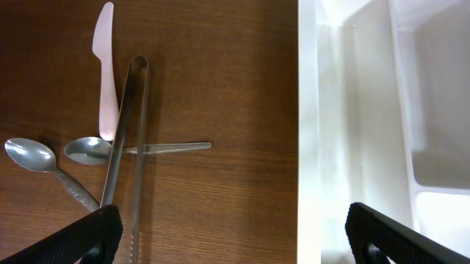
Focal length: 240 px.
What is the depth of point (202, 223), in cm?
22.8
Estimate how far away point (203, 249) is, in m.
0.22
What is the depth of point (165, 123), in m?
0.25
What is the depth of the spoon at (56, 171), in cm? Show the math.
Physical span ≈ 8.2 cm
Edge pixels: (8, 139), (85, 190)
Span in the image = √((85 - 8)² + (190 - 139)²) = 92 px
Depth = focal length · physical span / span in the image = 240 · 8.2 / 92 = 21.4 cm
